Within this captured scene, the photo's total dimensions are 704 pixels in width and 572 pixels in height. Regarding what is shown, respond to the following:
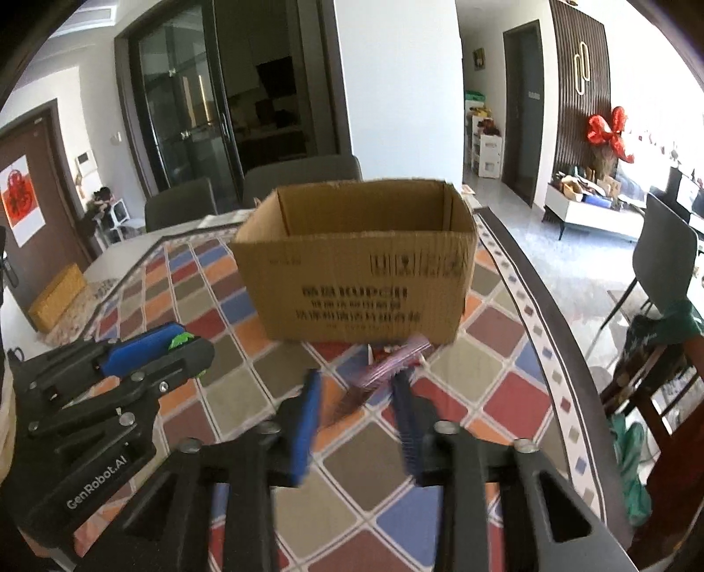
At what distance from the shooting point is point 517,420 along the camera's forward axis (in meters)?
0.22

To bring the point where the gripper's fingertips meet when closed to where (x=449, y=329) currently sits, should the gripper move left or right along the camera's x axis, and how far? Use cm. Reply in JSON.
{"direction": "right", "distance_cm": 10.1}

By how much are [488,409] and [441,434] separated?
0.21 metres

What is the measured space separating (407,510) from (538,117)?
3304 millimetres

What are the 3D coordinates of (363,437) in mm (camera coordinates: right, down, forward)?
(8, 128, 236)

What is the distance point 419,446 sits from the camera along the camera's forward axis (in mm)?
69

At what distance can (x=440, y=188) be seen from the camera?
310 mm

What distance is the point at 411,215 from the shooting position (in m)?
0.34

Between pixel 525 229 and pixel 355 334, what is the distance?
7.578ft

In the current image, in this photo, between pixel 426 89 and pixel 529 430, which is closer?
pixel 529 430

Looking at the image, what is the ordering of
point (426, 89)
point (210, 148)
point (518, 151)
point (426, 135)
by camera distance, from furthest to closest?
point (518, 151)
point (210, 148)
point (426, 135)
point (426, 89)

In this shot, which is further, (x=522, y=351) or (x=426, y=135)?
(x=426, y=135)

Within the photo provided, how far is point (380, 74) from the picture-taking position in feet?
3.15

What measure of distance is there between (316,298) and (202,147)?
1763 mm

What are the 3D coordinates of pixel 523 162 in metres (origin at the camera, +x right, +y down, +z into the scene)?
(1.958, -1.634, 2.406)

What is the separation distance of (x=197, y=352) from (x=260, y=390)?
0.19 metres

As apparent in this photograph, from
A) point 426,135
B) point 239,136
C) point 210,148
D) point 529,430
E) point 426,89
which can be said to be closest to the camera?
point 529,430

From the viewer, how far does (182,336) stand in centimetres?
12.5

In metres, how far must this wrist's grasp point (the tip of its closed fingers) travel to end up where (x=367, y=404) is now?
0.15

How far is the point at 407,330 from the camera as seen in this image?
289 mm

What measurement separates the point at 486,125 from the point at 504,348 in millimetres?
3676

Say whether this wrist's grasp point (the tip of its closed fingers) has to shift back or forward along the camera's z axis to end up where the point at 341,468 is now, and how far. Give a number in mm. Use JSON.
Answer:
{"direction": "forward", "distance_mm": 85}

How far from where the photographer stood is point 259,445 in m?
0.07

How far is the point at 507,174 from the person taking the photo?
2.77m

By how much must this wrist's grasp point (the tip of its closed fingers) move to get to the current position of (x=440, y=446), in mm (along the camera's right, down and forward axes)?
(24, 6, -60)

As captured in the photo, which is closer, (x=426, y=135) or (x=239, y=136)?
(x=426, y=135)

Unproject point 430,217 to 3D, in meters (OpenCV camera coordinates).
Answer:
(0.100, -0.114, 0.339)
